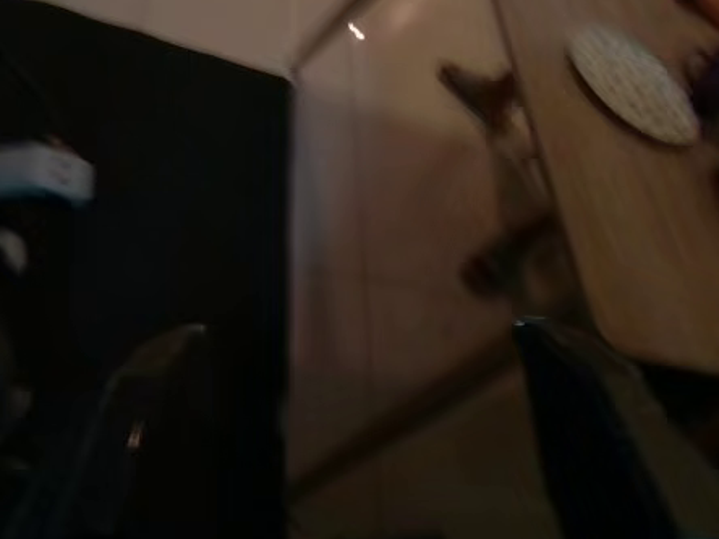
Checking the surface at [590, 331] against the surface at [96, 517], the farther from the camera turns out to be the surface at [590, 331].
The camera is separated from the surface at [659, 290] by 24.6 inches.
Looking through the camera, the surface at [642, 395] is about 3.5 inches away.
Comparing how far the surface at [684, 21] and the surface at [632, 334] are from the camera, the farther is the surface at [684, 21].
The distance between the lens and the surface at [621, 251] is 24.7 inches.
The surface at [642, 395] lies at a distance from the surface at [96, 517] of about 2.7 inches.
